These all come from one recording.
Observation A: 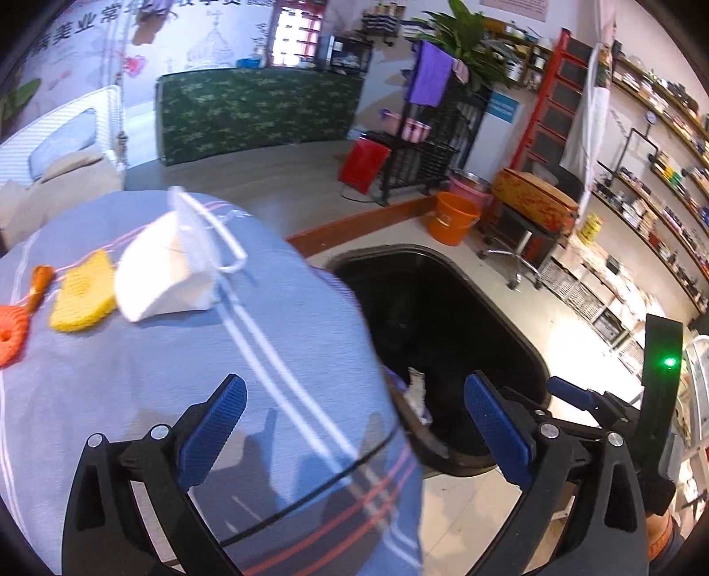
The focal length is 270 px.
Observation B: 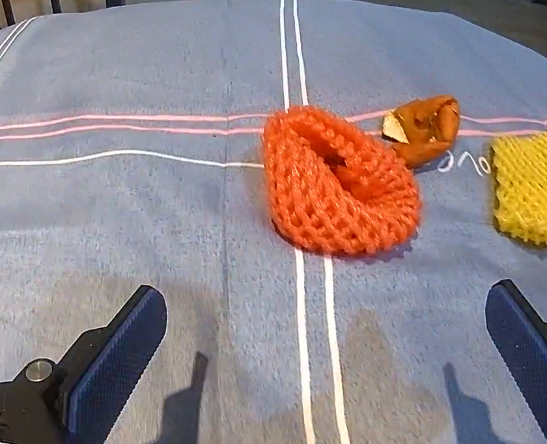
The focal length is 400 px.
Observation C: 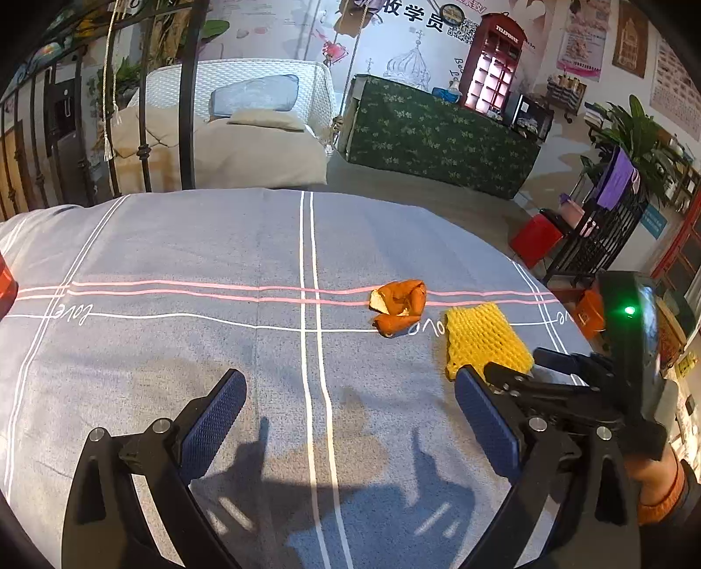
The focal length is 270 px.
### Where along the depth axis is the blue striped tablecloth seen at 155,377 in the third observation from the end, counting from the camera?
0.145 m

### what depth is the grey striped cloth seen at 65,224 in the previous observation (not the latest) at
0.207 m

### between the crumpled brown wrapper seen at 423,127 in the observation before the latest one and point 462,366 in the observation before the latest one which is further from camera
the crumpled brown wrapper seen at 423,127 in the observation before the latest one

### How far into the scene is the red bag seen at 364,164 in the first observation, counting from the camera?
1.517 m

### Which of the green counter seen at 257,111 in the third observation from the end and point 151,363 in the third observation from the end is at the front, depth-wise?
point 151,363 in the third observation from the end

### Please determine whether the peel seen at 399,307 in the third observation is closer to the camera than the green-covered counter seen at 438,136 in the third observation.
yes

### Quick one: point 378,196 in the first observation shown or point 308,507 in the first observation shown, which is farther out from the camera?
point 378,196 in the first observation shown

